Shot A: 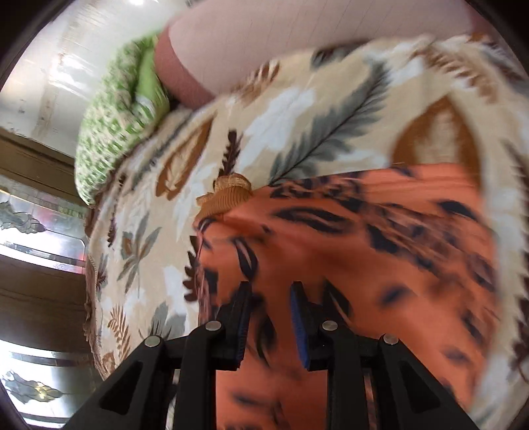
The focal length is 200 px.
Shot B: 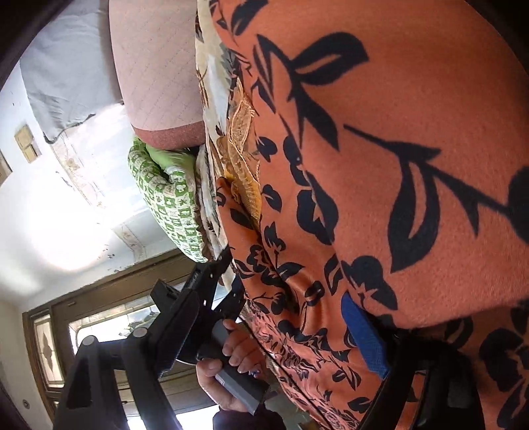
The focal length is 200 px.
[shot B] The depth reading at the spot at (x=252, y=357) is 206 mm.
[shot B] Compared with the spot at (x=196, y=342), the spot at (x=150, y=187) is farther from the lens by 293 mm.
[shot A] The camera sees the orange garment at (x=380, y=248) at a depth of 108 mm.
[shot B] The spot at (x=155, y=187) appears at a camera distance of 494 mm.
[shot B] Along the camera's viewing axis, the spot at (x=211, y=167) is 422 mm out.
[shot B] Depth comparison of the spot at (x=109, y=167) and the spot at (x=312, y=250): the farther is the spot at (x=109, y=167).
